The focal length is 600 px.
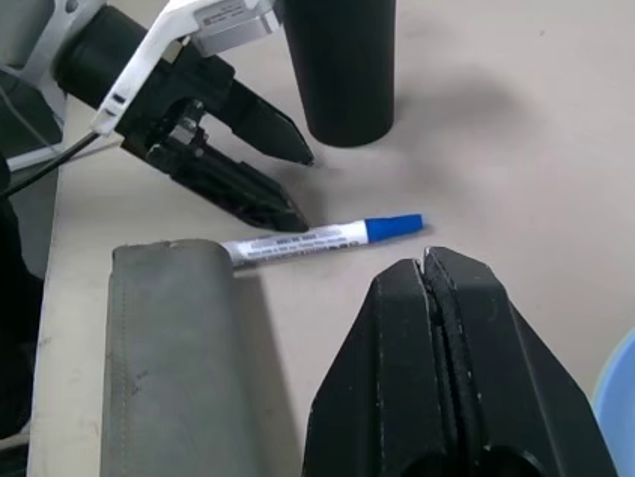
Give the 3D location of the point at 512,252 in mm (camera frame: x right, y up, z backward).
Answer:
(97, -7, -288)

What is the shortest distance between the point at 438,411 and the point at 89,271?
29.3cm

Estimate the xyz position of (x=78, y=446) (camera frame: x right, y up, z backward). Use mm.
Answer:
(-95, -83, -244)

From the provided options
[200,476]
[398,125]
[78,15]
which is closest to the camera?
[200,476]

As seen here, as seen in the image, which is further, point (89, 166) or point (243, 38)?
point (89, 166)

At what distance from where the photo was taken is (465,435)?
2.35 inches

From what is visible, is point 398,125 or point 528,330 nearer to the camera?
point 528,330

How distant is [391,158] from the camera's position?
0.359m

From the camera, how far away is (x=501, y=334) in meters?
0.068

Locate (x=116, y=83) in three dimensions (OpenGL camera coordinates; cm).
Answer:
(-9.0, 7.0, -27.4)

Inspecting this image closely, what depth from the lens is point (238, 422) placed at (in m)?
0.226

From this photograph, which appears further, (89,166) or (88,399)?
(89,166)

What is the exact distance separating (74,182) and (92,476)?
21.0 centimetres

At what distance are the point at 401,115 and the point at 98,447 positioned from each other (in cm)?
26.6

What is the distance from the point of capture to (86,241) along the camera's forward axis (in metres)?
0.341

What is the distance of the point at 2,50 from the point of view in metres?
0.275

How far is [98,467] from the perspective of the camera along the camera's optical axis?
0.772ft

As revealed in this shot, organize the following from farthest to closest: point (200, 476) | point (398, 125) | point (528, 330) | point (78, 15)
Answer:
point (398, 125), point (78, 15), point (200, 476), point (528, 330)

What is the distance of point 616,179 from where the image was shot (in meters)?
0.316

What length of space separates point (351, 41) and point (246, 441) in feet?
0.701

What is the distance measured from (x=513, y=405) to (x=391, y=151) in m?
0.314

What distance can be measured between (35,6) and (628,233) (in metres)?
0.296

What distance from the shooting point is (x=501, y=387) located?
2.43 inches
